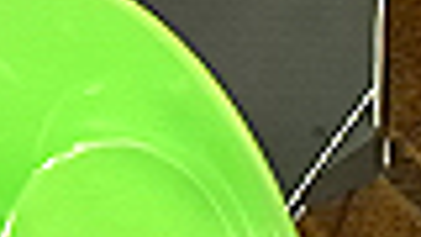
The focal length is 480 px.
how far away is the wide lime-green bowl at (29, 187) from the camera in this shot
19.2 centimeters.
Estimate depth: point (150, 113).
16.3 centimeters.
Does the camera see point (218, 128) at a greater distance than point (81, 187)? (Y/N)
N.
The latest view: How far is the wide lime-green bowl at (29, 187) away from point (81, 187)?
2.6 centimeters.
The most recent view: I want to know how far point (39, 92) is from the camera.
17.8 centimeters.
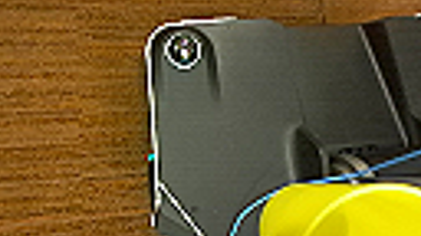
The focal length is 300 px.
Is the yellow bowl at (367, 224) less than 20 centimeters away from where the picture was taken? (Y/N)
Y.
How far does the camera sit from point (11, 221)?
66.1 centimeters.
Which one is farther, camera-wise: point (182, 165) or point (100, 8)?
Point (100, 8).
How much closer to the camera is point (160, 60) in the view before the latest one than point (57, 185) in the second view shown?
54.2 centimeters.
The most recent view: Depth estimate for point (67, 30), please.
72.2 centimeters.
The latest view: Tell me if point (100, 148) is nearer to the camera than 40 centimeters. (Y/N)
N.
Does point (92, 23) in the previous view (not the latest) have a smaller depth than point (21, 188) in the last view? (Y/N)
Y.
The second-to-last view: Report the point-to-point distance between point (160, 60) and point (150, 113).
2.8 centimeters.
